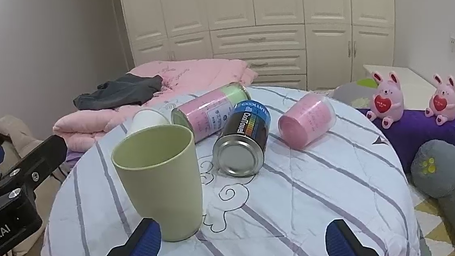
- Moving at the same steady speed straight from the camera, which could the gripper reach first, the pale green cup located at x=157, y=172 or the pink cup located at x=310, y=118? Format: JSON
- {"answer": "the pale green cup"}
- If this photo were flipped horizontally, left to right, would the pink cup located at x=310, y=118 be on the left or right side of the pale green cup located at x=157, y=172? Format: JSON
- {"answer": "left"}
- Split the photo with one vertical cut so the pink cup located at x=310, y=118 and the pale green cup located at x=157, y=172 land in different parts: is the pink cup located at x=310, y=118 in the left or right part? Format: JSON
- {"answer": "right"}
